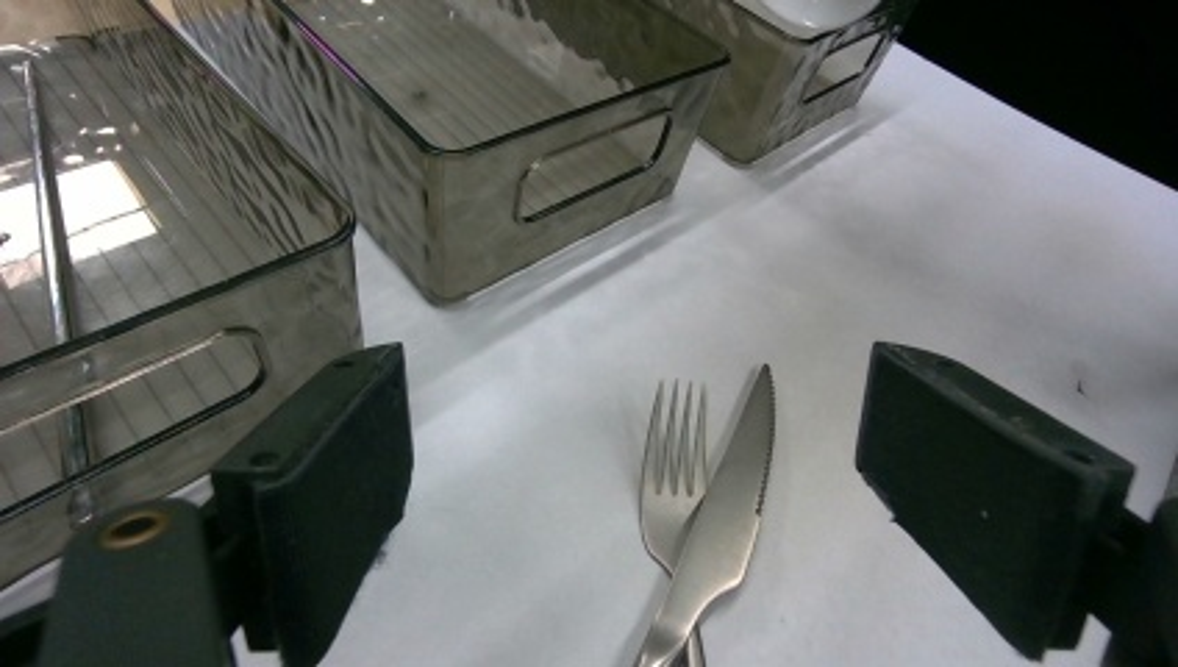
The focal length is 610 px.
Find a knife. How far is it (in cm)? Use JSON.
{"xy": [720, 537], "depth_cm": 20.1}
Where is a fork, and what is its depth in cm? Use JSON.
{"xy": [676, 451], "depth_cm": 22.6}
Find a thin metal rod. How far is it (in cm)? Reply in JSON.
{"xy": [54, 240], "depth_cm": 22.3}
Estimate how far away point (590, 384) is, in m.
0.236
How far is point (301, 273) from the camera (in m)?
0.155
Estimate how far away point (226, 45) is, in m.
0.284
